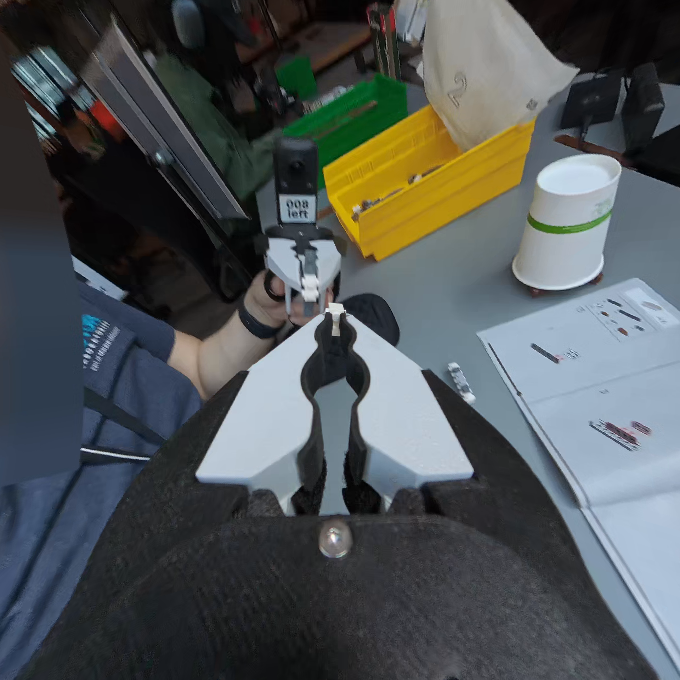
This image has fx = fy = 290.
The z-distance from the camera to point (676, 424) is 23.1 centimeters.
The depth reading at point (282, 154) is 27.4 centimeters.
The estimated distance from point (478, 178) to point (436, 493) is 50.3 centimeters.
